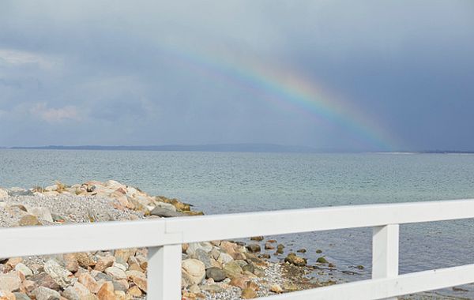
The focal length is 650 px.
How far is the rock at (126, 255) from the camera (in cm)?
1101.6
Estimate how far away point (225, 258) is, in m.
14.70
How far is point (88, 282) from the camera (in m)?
8.47
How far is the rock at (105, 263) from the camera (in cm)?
1004.7
